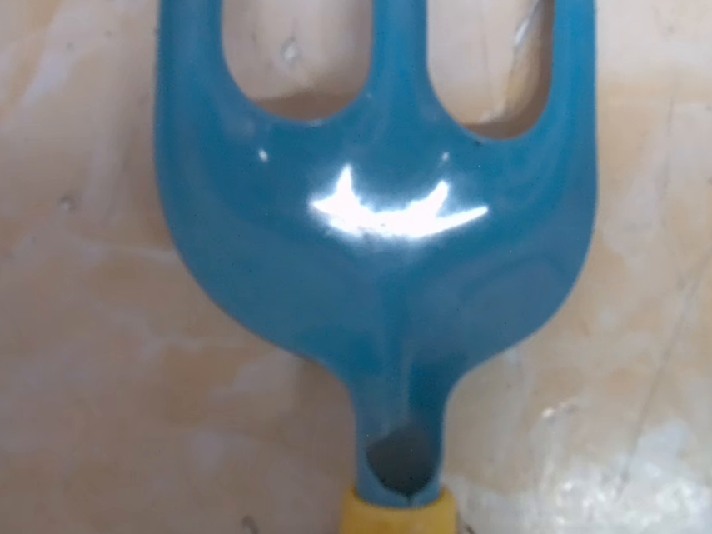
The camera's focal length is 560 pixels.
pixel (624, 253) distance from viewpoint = 0.100 metres
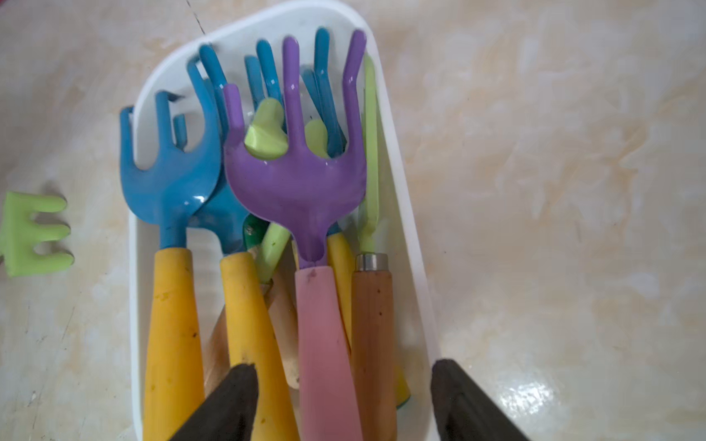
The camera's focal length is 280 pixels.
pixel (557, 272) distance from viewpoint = 0.174 metres
